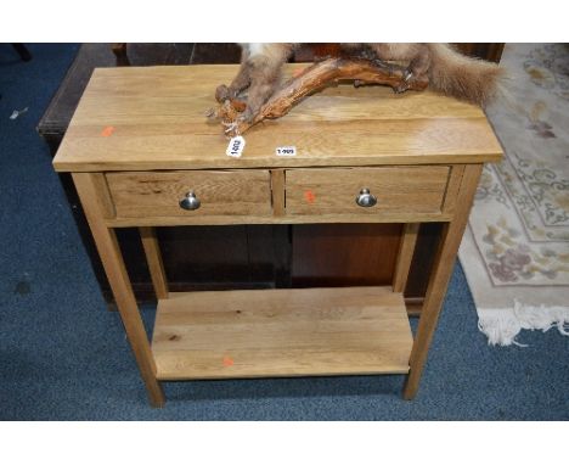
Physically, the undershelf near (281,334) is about 64 cm in length.
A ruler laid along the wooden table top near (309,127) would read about 79 cm.
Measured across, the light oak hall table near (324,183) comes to 79 cm.
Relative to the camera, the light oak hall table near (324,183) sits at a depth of 157 cm.
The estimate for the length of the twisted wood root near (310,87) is 42 cm.
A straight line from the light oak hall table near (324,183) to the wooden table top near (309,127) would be 11 cm long.
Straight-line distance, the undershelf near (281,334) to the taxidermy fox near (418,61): 79 cm.
